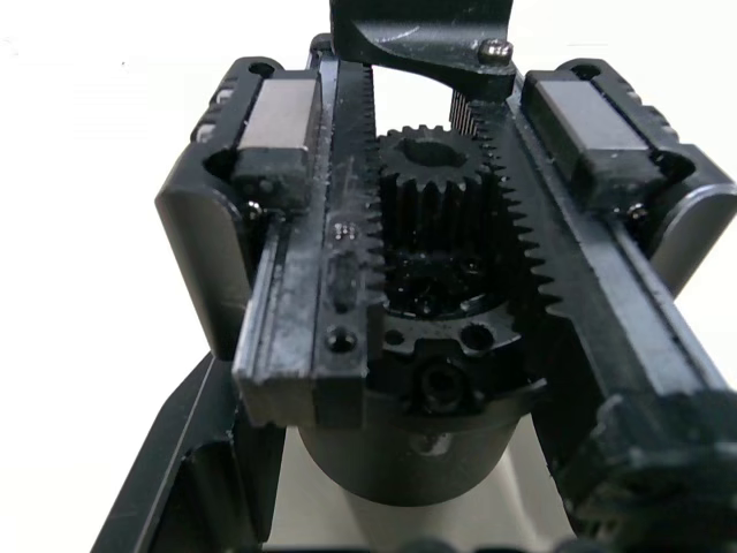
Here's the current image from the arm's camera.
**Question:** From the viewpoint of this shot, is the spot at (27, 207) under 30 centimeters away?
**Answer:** yes

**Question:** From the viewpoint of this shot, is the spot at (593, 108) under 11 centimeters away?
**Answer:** yes

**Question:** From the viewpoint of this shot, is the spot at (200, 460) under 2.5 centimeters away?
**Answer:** no

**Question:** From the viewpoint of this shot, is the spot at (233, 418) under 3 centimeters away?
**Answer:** no

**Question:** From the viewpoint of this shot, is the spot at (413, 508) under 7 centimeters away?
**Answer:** no

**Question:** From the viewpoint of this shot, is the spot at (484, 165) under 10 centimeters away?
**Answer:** yes

